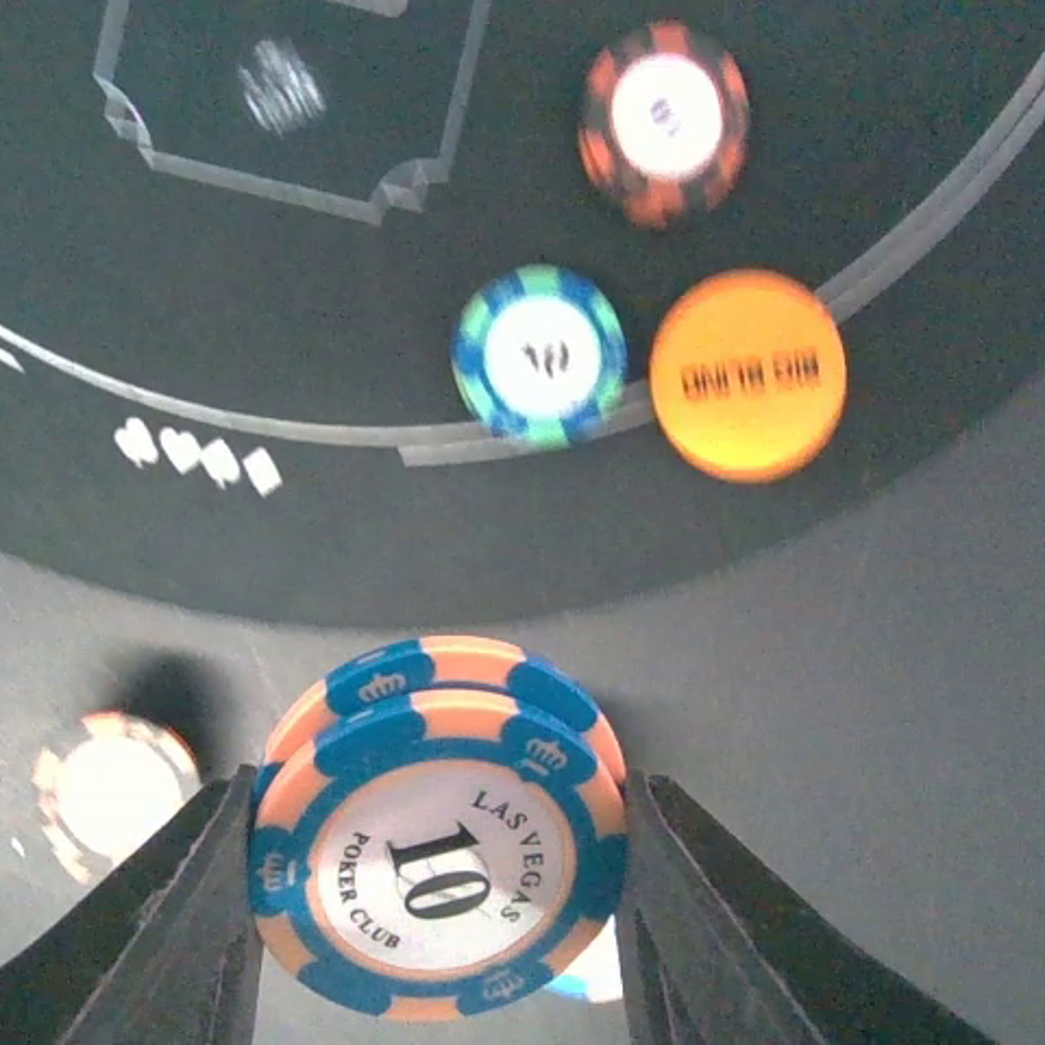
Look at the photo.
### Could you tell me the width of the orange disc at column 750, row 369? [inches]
Something like 1.9 in.

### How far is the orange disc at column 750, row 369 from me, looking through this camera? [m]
The orange disc at column 750, row 369 sits about 0.211 m away.

